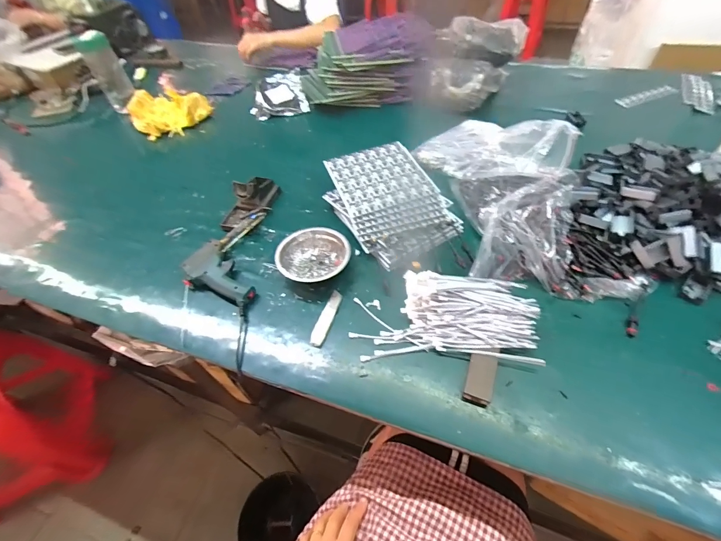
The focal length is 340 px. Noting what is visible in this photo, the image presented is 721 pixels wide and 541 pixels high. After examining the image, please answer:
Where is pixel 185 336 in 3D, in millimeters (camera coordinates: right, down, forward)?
(-279, 105, 545)

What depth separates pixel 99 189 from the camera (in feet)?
4.58

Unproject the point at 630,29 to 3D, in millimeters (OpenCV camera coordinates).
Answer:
(1357, -1213, 1720)

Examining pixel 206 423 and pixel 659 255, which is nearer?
pixel 659 255

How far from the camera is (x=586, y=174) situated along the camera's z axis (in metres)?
0.69

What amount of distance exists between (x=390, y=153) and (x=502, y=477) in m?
0.63

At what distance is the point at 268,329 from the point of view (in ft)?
1.82

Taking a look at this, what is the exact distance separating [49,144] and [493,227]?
1.36 meters

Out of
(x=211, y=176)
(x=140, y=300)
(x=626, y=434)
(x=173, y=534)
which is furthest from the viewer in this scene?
(x=173, y=534)

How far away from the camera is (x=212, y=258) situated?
619mm

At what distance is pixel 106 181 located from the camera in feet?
4.60

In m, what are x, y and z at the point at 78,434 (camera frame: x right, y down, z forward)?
(-0.965, 0.562, 1.168)

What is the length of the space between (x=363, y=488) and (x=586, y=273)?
0.49 meters

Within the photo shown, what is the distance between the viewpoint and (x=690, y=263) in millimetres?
543

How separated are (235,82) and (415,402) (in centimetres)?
118.4

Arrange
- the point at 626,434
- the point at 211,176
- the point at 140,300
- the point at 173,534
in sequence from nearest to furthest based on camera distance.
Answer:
1. the point at 626,434
2. the point at 140,300
3. the point at 211,176
4. the point at 173,534

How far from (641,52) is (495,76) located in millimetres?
1434

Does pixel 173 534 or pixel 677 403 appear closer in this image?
pixel 677 403

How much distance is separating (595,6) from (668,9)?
319 mm

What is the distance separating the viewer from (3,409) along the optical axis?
873 millimetres

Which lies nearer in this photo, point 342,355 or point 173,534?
point 342,355

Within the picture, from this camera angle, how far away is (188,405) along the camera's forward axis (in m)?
1.07

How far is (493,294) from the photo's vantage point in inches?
20.86
